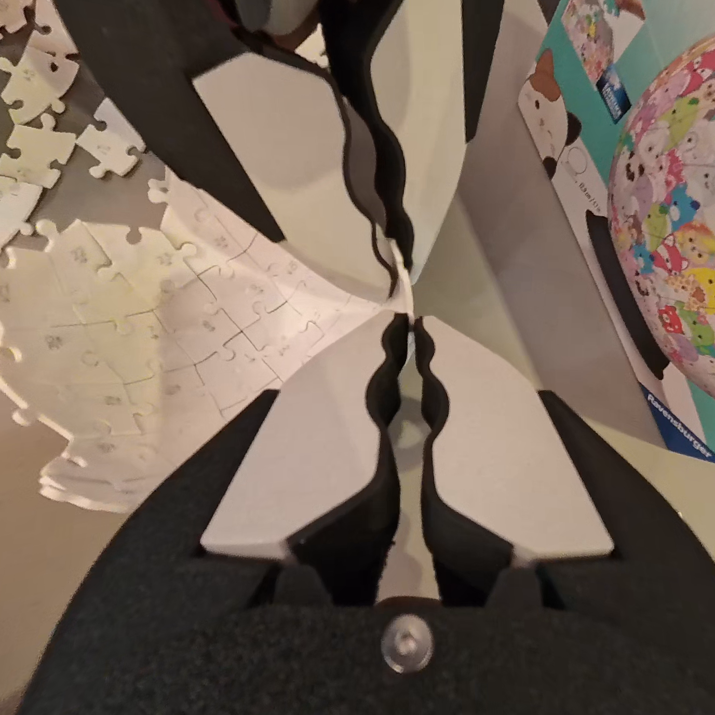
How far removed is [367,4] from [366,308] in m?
0.10

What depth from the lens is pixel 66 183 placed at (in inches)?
8.59

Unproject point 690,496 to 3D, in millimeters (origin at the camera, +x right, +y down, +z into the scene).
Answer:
(165, 68, 184)

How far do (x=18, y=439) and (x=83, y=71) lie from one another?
0.575ft

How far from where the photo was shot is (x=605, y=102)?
14.1 cm

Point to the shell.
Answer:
(130, 329)

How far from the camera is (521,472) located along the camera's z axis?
72 mm

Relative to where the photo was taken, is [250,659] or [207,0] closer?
[250,659]

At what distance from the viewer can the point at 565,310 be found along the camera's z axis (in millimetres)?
194

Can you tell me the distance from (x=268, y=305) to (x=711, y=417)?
18.9 cm

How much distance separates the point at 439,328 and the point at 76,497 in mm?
112

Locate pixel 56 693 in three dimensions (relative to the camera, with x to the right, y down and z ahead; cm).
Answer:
(-3.3, 3.8, 5.4)

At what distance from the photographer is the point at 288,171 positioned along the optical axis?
0.10 metres

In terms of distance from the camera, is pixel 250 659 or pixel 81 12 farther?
pixel 81 12

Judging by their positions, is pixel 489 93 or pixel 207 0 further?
pixel 489 93

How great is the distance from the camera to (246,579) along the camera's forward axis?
62 millimetres

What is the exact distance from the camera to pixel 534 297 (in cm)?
19.6

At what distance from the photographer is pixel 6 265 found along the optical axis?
0.15 m
